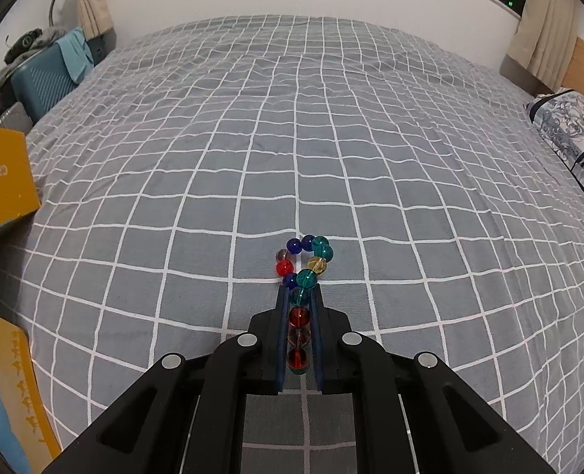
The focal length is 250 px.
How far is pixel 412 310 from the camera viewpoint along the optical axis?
0.488 feet

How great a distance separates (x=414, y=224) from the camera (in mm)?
196

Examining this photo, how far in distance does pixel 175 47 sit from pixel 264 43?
11.16 inches

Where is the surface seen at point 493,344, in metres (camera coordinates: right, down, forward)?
(0.161, 0.087, 0.131)

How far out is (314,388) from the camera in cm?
12.2

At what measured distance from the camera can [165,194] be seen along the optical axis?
201 mm

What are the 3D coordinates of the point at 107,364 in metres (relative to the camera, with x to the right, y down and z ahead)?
(-0.127, 0.087, 0.113)

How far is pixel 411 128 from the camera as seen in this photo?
0.313 m

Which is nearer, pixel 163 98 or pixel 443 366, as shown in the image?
pixel 443 366

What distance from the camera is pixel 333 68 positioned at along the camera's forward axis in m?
0.442

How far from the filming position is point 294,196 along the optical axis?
0.682 feet

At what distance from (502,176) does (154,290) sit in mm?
466

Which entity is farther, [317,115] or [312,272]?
[317,115]

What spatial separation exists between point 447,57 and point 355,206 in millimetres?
854

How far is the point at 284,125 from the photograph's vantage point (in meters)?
0.287

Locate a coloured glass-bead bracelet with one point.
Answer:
(304, 271)

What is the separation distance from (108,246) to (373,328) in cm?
21.5

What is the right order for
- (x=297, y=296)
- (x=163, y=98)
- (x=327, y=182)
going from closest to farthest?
(x=297, y=296) → (x=327, y=182) → (x=163, y=98)
